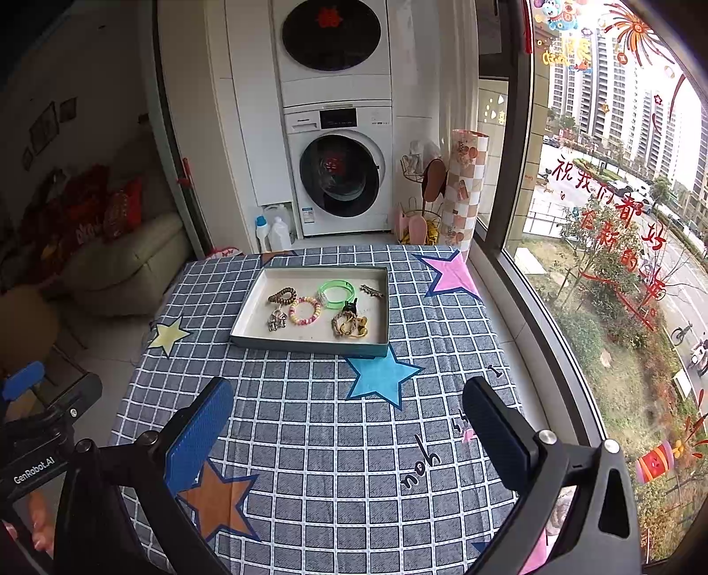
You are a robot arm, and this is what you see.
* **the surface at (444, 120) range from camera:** 117.3 centimeters
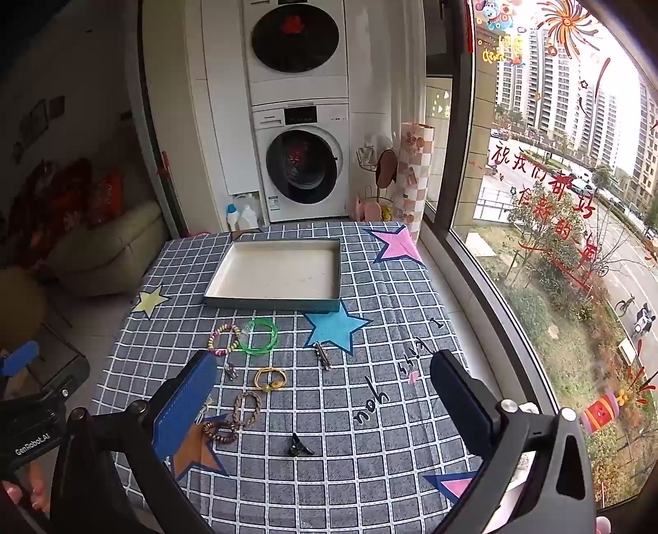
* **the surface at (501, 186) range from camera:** 84.2 centimeters
